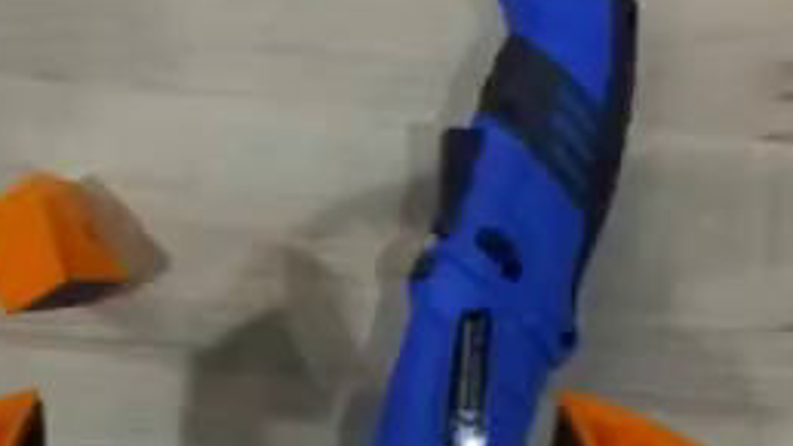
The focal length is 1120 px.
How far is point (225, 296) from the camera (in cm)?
38.7
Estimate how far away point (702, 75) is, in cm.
37.2
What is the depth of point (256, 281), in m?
0.386
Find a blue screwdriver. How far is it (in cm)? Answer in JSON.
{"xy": [536, 152], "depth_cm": 34.0}
